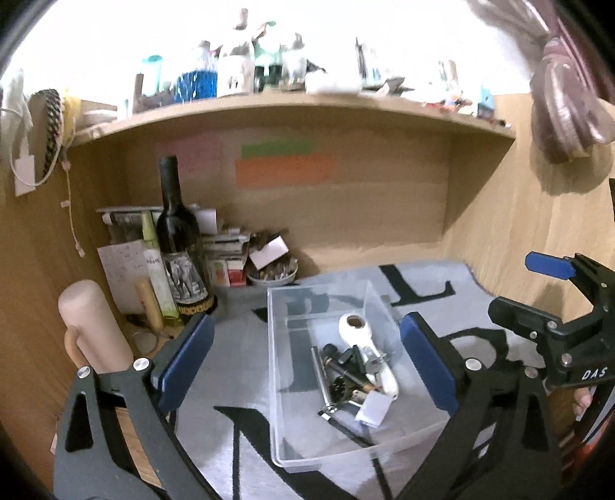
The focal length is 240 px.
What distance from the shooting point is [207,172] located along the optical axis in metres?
0.446

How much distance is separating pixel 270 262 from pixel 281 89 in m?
0.325

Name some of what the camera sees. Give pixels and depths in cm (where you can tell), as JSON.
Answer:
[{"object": "dark wine bottle", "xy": [179, 246], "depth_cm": 30.2}, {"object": "white plug adapter", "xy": [375, 412], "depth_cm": 20.0}, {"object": "pink cylinder", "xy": [90, 323]}, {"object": "small bowl", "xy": [273, 271], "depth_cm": 45.8}, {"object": "clear plastic bin", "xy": [285, 431]}, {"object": "wooden shelf", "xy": [292, 108], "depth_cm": 26.2}]

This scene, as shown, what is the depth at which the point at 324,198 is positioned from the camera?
0.512 metres

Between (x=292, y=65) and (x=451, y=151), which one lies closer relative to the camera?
(x=292, y=65)

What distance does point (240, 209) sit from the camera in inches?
19.29

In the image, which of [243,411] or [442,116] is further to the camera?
[442,116]

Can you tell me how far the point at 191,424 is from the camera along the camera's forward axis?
20.1 centimetres

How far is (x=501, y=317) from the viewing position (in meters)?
0.108

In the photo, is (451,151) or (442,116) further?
(451,151)

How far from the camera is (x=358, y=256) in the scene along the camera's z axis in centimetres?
57.8

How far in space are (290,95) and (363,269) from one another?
0.413m

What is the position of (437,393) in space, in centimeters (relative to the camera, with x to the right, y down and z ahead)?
(4.9, 5.4, 6.7)

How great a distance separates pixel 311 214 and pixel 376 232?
0.168 meters

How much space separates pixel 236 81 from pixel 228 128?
17.1cm

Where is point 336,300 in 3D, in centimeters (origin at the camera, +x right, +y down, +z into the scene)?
(4.6, 8.3, 37.6)

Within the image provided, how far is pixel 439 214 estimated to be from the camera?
56.9cm

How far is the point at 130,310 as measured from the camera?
357mm
